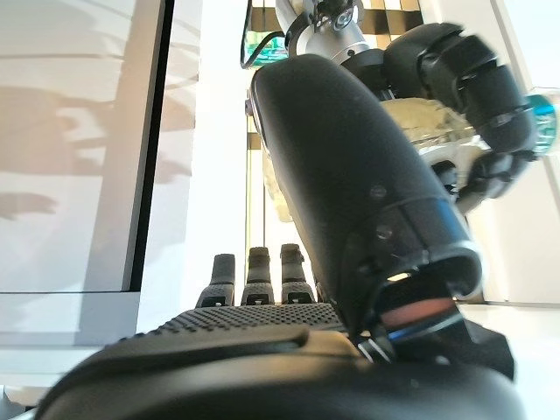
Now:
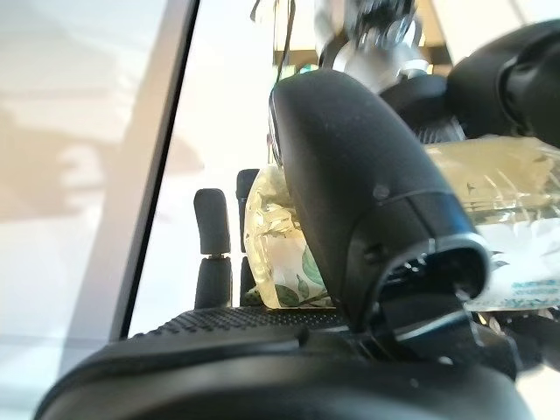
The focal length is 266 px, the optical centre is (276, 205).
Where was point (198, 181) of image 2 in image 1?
[191, 136]
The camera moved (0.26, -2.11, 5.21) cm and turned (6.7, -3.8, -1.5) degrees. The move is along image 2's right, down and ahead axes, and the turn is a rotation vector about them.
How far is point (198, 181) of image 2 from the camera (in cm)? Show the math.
In image 1: (191, 136)
Lens distortion: small
Corrected for the turn = (191, 136) rotated by (-6.7, 3.8, 1.5) degrees = (213, 167)
Parallax in x = 213 − 198 = 15 px
Pixels from centre = 213 − 276 = -63 px
Depth = (focal length × move right − pixels from centre × move ahead) / parallax = (266 × 0.26 − (-63) × 5.21) / 15 = (69.16 − (-328.23)) / 15 = 397.39 / 15 = 26.5 cm
